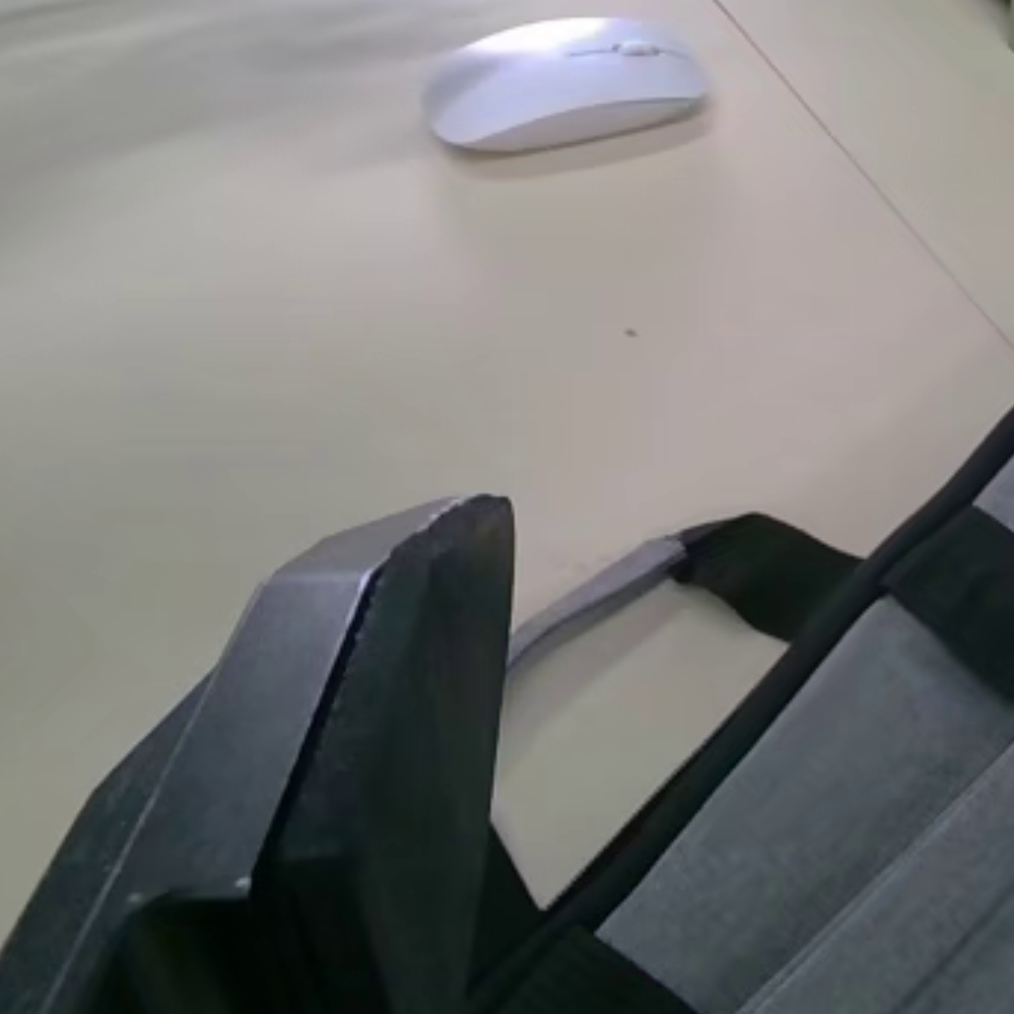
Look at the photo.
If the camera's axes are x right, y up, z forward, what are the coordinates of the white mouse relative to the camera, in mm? -49, 128, 450
